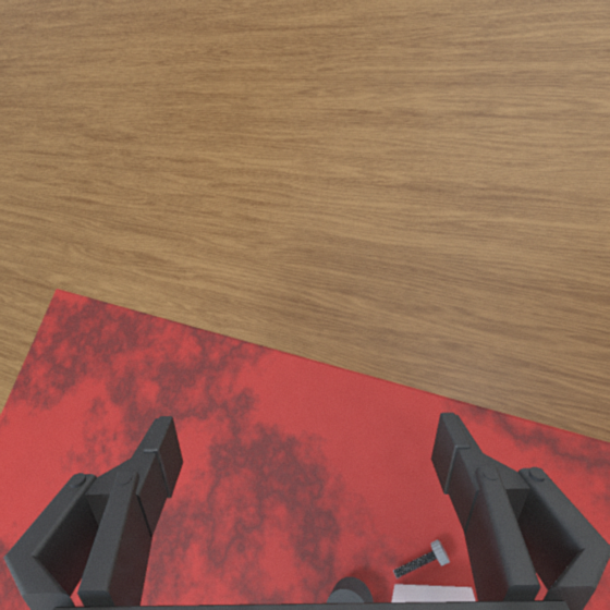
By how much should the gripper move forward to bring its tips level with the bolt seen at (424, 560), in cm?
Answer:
4.1
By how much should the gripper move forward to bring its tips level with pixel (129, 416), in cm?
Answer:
17.4
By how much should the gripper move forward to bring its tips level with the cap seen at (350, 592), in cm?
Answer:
2.9
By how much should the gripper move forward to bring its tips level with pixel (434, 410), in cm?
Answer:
11.5
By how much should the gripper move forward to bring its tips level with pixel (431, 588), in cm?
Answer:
3.0
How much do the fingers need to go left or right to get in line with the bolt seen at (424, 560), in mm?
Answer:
right 83
